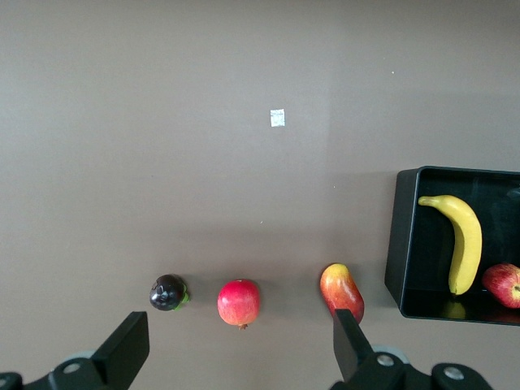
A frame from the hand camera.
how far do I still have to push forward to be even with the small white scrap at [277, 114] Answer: 40.9 centimeters
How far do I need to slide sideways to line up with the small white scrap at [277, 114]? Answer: right 3.6 centimeters
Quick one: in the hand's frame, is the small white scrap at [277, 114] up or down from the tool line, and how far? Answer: up 17.6 centimeters
